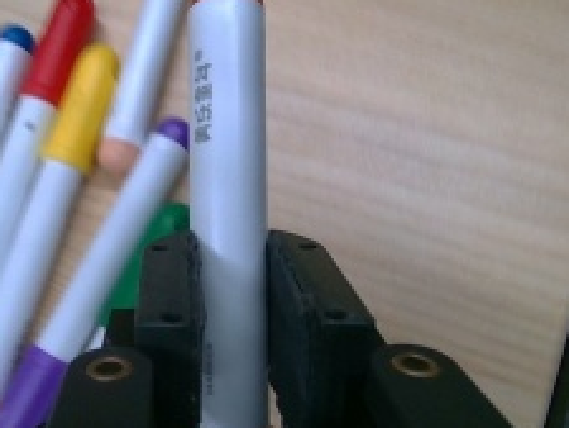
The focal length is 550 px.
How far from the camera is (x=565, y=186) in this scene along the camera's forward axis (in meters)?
0.204

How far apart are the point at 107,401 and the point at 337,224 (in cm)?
14.0

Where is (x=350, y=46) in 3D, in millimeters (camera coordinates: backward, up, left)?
(-213, 61, -23)

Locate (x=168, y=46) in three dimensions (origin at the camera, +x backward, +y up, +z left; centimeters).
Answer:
(-20.0, 6.1, 4.3)

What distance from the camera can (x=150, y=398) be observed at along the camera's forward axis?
0.208 ft

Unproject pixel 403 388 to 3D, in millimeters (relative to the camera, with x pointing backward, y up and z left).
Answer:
(-70, -21, -14)

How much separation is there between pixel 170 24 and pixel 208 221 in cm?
12.3

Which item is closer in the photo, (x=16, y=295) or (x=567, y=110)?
(x=16, y=295)

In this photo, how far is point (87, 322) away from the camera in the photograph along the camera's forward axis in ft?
0.551

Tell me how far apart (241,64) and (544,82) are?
5.82 inches

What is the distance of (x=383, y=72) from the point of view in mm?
211

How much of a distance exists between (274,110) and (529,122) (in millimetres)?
88

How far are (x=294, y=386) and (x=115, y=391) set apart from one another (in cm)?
2.9

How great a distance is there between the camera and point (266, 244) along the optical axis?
109mm

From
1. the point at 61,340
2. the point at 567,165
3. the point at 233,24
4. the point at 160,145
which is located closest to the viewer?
the point at 233,24

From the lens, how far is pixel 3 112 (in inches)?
7.32

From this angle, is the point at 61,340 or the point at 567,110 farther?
the point at 567,110

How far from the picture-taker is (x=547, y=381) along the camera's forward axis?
18.6 cm

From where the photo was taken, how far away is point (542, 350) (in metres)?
0.188

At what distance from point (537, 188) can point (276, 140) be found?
0.088 meters

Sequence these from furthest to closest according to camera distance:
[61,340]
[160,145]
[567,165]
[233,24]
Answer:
[567,165] > [160,145] > [61,340] > [233,24]

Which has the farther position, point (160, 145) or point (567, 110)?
point (567, 110)

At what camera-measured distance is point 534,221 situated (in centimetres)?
20.0
